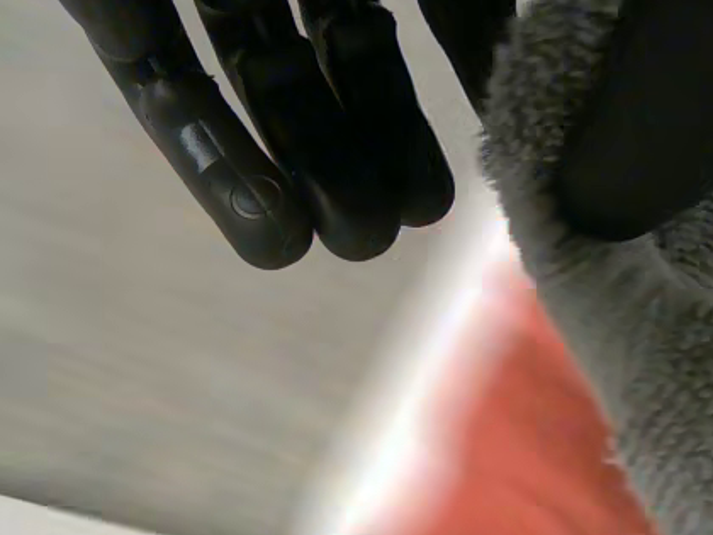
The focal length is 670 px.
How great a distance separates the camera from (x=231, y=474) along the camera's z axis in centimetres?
59.1

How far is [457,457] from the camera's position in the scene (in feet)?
1.18

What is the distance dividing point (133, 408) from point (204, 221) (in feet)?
0.54

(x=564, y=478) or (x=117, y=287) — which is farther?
(x=117, y=287)

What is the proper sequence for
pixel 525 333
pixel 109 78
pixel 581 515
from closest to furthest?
pixel 581 515, pixel 525 333, pixel 109 78

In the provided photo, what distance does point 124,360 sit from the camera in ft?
1.80

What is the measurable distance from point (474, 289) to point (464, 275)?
3.7 cm

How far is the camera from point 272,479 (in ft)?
1.97

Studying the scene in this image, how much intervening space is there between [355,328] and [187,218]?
169mm

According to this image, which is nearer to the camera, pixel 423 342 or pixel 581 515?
pixel 581 515

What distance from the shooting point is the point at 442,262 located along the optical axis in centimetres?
59.3

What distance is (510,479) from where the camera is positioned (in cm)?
32.5

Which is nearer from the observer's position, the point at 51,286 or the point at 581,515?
the point at 581,515

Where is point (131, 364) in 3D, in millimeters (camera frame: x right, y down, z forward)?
(-176, 77, 549)

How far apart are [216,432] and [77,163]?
242mm

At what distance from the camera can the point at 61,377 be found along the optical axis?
21.23 inches

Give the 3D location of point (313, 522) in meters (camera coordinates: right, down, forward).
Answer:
(-0.039, 0.235, 0.622)

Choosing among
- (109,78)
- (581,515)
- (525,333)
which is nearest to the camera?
(581,515)

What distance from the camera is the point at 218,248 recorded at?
543 mm

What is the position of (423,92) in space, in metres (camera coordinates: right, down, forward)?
(0.057, -0.146, 0.555)

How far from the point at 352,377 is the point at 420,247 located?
0.13 metres

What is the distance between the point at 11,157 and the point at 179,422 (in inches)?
9.40

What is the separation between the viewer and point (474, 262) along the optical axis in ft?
1.91
